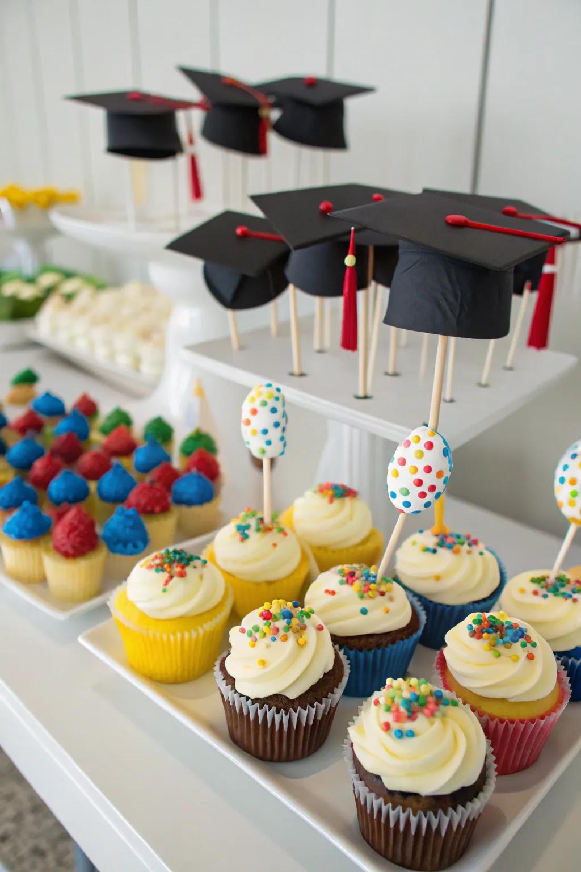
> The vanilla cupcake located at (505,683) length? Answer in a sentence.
The longest measurement of the vanilla cupcake located at (505,683) is around 8.5 cm.
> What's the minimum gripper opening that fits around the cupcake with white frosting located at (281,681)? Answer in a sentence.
For the cupcake with white frosting located at (281,681), the width is 7.0 cm.
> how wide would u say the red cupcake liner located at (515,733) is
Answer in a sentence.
A gripper closing on the red cupcake liner located at (515,733) needs an opening of about 6.8 cm.
